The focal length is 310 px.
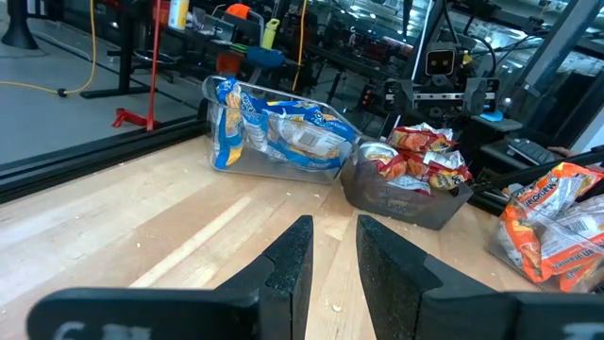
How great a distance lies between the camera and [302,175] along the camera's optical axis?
0.499m

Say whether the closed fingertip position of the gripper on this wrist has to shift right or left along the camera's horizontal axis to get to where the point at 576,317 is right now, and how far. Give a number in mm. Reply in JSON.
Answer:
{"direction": "right", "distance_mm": 22}

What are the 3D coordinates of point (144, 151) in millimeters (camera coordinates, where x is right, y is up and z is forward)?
(-224, 30, 425)

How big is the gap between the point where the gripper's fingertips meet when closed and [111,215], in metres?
0.284

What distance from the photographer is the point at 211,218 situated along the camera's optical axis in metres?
0.356

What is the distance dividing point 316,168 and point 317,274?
0.199 m

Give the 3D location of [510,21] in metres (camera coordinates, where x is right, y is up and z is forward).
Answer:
(0.752, 0.556, 1.106)

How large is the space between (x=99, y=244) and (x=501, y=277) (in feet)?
1.726

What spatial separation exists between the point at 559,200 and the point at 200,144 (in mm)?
561

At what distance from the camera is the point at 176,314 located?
3.6 centimetres

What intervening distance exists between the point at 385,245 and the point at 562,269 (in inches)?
20.68

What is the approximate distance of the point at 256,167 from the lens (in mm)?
469

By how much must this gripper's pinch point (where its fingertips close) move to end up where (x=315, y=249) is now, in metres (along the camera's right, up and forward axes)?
(0.003, -0.074, 0.262)

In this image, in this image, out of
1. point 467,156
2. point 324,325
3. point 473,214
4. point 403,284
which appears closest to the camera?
point 403,284

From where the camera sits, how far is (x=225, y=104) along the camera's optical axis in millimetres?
421

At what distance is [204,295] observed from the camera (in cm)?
3.5

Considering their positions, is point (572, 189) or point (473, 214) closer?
point (572, 189)

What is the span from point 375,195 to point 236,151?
22.4 cm

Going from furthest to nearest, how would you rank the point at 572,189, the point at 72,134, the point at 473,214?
the point at 72,134 → the point at 473,214 → the point at 572,189

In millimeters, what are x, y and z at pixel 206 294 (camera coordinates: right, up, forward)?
(-12, -14, 36)

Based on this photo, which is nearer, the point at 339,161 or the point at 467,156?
the point at 339,161

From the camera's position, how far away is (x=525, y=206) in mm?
465

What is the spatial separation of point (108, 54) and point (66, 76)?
714mm

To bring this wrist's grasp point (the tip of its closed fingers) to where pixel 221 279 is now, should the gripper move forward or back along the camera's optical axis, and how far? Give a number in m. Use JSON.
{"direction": "forward", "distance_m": 0.176}

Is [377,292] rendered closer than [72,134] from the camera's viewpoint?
Yes

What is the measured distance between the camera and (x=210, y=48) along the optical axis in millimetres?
1967

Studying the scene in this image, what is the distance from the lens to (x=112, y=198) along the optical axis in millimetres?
327
